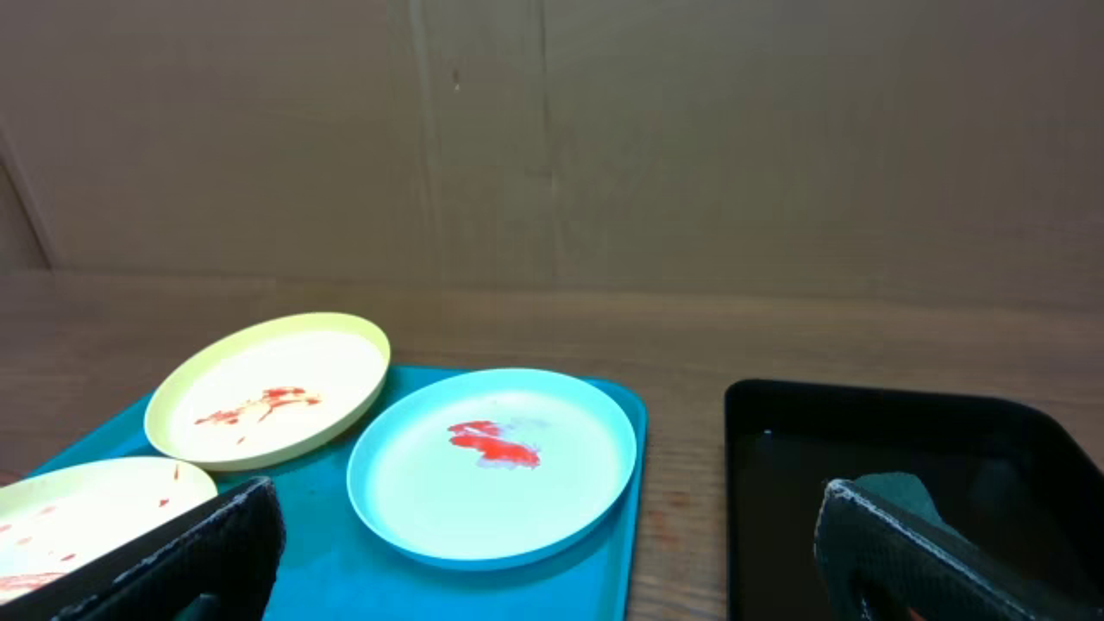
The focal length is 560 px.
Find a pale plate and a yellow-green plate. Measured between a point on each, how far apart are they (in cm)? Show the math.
Pale plate: pixel (492, 463), depth ≈ 37.8 cm
Yellow-green plate: pixel (87, 508), depth ≈ 35.9 cm
Gap in the image plane ≈ 26.2 cm
Depth gap = 37.8 - 35.9 = 1.9 cm
Total distance = sqrt(gap in the image plane^2 + depth gap^2) = sqrt(26.2^2 + 1.9^2) = 26.3 cm
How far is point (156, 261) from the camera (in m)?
0.819
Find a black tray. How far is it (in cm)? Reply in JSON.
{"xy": [1013, 482], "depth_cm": 33.3}
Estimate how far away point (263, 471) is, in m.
0.387
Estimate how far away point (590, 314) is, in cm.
59.0
